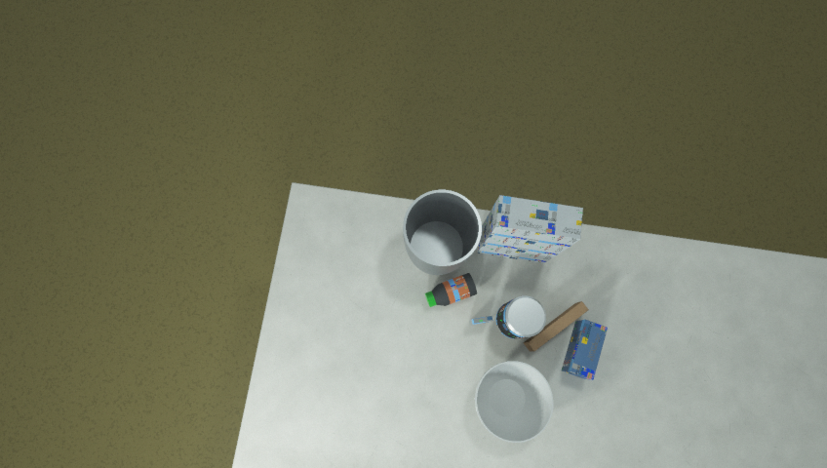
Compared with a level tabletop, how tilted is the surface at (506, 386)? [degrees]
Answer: 0
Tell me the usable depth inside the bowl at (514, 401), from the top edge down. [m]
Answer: 0.069
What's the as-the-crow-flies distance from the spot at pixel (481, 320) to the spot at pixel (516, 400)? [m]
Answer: 0.174
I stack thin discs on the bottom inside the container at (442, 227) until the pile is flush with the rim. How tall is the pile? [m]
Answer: 0.167
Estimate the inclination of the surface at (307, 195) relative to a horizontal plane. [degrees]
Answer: 0
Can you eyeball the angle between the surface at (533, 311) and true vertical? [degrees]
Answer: 90
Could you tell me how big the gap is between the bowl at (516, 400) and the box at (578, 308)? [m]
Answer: 0.034
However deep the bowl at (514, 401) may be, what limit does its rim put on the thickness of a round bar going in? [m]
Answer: 0.135
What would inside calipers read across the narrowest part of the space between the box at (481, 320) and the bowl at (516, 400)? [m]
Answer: 0.077
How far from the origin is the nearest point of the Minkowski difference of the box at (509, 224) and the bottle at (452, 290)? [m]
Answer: 0.050
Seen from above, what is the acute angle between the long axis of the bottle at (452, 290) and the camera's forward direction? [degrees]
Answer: 66
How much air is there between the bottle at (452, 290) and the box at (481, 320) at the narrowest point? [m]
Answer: 0.043
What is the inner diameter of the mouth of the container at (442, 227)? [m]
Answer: 0.128
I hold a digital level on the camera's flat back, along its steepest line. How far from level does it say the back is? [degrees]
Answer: 13
